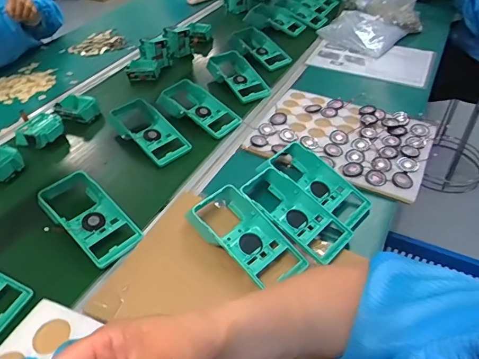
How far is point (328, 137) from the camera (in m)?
0.74
